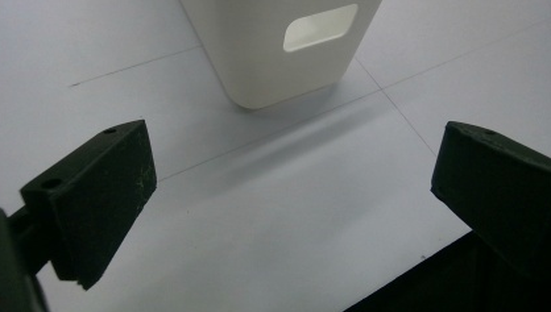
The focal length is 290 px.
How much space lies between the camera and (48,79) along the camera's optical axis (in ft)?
0.632

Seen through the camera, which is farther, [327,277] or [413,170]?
[413,170]

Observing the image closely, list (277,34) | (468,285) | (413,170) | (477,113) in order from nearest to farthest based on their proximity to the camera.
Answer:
(277,34), (468,285), (413,170), (477,113)

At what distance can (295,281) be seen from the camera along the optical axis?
0.149m

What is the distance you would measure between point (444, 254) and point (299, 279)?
0.276ft

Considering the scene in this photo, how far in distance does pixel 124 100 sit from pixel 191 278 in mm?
123

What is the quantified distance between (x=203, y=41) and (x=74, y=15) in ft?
0.357

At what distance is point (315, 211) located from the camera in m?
0.166

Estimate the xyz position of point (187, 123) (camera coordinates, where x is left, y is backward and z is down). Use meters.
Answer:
(0.057, -0.186, -0.021)

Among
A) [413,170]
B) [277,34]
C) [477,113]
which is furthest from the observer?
[477,113]

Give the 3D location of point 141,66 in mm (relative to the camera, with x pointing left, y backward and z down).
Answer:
(96, -204, -64)

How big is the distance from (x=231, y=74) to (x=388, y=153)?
11.1 cm

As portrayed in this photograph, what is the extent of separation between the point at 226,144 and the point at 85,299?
0.108m

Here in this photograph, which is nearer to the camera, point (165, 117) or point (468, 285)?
point (468, 285)

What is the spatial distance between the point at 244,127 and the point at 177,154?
0.046 meters

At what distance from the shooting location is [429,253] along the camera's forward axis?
0.160 m

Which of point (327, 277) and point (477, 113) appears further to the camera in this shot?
point (477, 113)

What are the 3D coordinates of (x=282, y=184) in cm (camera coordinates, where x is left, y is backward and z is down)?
(-0.4, -17.2, 1.7)

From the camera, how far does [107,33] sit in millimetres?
215

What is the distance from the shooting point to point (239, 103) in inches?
7.22

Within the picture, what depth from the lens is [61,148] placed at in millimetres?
171

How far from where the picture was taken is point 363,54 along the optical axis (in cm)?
22.5

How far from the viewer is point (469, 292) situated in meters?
0.151
